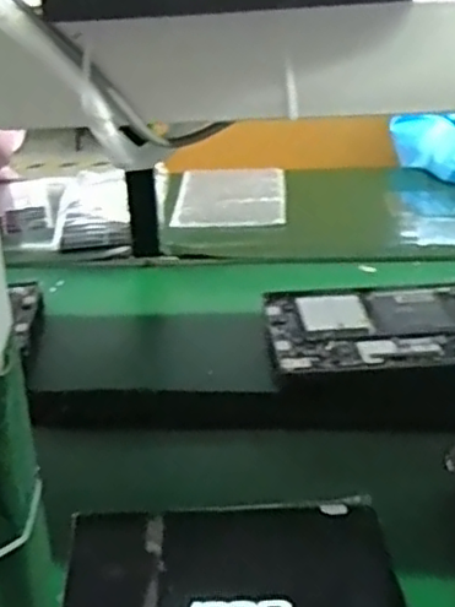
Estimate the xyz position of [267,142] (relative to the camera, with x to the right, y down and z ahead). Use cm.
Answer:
(10.8, -42.6, 197.8)

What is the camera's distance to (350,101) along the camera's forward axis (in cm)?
33.0

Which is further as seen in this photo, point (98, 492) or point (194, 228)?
point (194, 228)

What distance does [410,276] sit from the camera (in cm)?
102.5

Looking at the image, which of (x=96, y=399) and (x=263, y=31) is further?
(x=96, y=399)

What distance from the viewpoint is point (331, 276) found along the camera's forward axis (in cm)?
102.6

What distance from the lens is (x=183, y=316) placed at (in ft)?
3.26

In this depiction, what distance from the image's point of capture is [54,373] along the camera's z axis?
3.380ft

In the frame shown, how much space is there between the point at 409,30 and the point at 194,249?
812mm

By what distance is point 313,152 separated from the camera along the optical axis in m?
2.02

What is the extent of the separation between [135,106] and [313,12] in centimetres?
8.6

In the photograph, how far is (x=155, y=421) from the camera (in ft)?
2.74

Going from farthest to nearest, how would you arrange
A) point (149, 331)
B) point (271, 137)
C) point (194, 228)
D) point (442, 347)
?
1. point (271, 137)
2. point (194, 228)
3. point (149, 331)
4. point (442, 347)

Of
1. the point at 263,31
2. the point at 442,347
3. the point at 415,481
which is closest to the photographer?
the point at 263,31

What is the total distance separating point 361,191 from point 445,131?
26.2 centimetres

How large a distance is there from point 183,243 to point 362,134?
1.04 meters

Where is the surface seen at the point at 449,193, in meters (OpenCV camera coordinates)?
(0.397, -0.204, 1.396)

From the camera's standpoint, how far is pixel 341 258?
109.6cm

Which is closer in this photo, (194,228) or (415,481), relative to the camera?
(415,481)

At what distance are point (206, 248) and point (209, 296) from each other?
12.9 cm

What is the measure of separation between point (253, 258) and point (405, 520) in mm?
412

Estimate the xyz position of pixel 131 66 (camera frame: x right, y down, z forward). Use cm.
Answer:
(-4.0, -10.1, 31.0)

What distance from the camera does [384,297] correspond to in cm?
96.5
